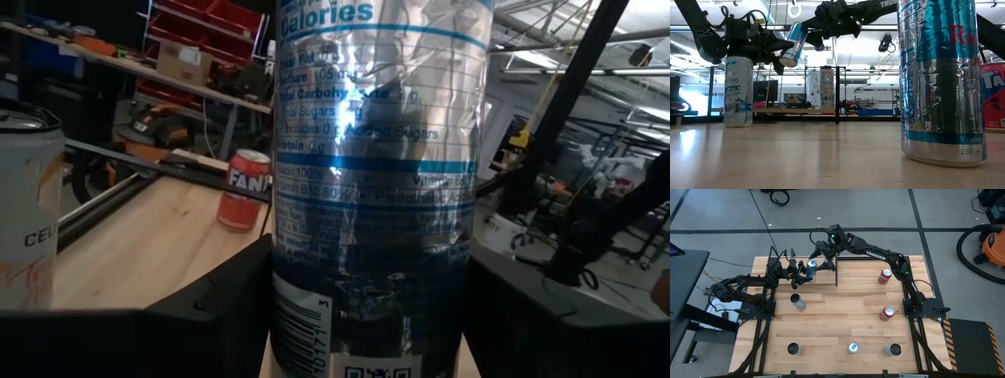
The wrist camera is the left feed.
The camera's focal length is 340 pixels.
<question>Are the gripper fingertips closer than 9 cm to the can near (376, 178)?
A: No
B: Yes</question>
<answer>B: Yes</answer>
